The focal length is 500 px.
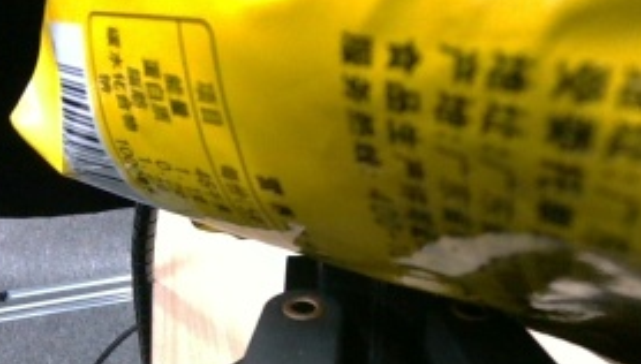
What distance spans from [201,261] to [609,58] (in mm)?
259

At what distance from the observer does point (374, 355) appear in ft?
0.265

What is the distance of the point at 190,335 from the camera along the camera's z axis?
240mm

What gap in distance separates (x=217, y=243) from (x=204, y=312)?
5.3cm

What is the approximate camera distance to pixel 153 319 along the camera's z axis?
24.8 centimetres

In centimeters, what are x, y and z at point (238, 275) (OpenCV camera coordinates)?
(-4.5, 5.1, 27.4)

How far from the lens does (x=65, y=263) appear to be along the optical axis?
4.029ft

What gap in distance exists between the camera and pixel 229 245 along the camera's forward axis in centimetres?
29.5

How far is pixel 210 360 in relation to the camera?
0.744ft

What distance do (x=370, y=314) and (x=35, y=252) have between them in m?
1.409

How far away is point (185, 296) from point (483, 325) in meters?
0.217

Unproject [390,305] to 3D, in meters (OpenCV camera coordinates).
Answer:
(0.011, 0.020, 0.082)

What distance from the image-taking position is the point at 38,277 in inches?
46.73

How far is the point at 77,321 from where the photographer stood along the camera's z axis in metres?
1.073

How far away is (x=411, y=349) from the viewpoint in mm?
81

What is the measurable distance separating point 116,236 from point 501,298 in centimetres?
138.2

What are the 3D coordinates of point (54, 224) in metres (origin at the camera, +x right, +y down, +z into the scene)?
(-0.739, 0.118, 1.364)
